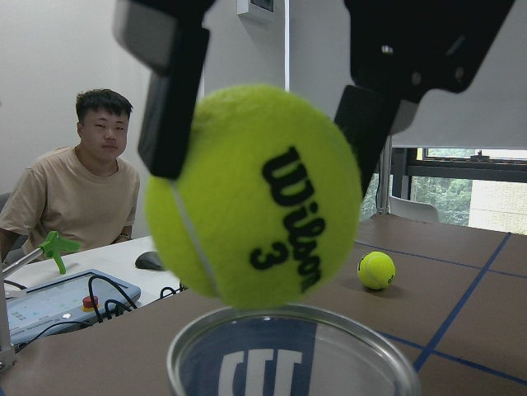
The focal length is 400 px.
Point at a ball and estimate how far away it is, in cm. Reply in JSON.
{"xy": [253, 226], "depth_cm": 15.9}
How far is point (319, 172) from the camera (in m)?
0.164
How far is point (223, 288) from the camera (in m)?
0.172
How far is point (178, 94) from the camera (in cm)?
14.6
